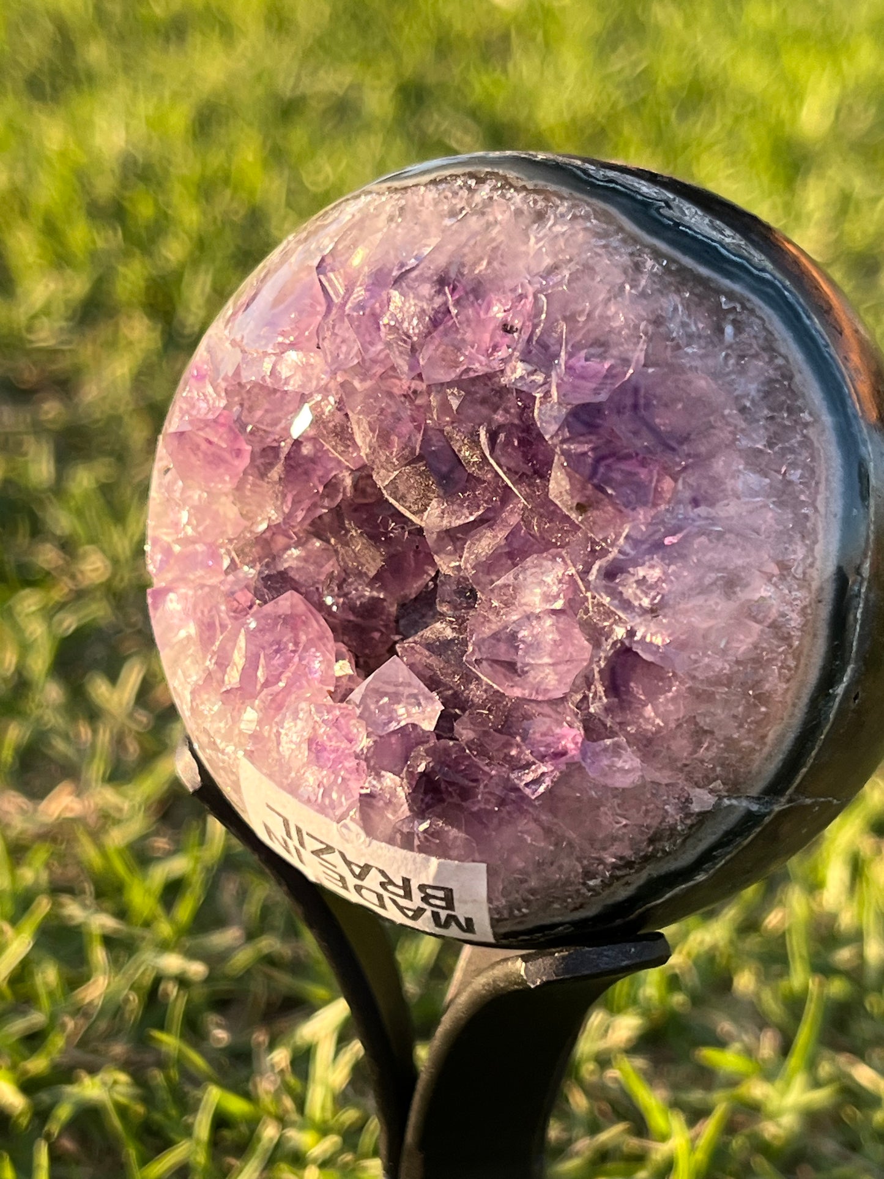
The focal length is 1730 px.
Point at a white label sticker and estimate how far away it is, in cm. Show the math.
Pixel: (369, 866)
Edges: (244, 802), (489, 924)
Apparent span = √((489 − 244)² + (924 − 802)²) = 274 px
Actual span ≈ 3.0 cm
Distance = focal length × actual span ÷ apparent span = 1730 × 3.0 ÷ 274 = 18.9 cm
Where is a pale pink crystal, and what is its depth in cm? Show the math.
Pixel: (490, 538)
Edges: (337, 208), (650, 862)
Apparent span = √((650 − 337)² + (862 − 208)²) = 725 px
Actual span ≈ 7.5 cm
Distance = focal length × actual span ÷ apparent span = 1730 × 7.5 ÷ 725 = 17.9 cm
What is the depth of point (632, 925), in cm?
18.8
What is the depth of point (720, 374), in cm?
17.0
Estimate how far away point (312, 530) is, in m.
0.189
